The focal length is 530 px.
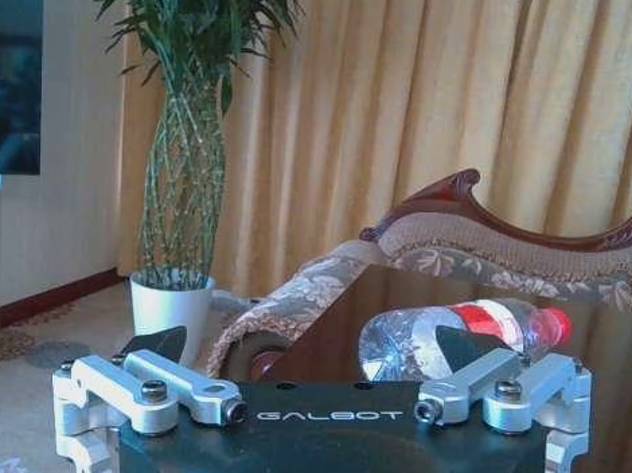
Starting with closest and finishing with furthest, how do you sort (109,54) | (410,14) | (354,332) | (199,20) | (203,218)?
(354,332)
(199,20)
(203,218)
(410,14)
(109,54)

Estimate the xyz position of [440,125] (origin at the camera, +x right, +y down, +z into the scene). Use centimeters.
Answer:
(54.3, -48.7, 233.0)

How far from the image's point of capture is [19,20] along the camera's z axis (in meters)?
1.797

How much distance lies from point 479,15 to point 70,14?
1.795 meters

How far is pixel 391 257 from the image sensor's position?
1.686m

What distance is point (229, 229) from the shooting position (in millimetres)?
2646

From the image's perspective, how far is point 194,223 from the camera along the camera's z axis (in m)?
2.105

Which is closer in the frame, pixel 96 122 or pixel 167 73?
pixel 167 73

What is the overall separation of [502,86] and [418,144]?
0.411 metres

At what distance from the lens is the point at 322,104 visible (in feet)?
8.028

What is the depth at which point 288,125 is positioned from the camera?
2.479 m

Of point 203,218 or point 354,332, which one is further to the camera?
point 203,218

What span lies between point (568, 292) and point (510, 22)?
1.185 metres

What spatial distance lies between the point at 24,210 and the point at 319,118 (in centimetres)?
137.8

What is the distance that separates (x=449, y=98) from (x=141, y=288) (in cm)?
150.0

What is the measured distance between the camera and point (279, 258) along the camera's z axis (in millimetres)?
2578

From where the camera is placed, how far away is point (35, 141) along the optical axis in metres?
1.917

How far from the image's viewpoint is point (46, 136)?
2.274 m

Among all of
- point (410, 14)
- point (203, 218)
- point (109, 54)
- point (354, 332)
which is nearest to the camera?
point (354, 332)

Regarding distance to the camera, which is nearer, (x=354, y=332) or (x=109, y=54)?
(x=354, y=332)

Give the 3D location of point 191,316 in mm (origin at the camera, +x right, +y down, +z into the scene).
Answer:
(-474, 304, 2006)

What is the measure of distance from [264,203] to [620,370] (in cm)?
219.3

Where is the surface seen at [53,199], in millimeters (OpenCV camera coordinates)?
(-1220, -171, 2382)
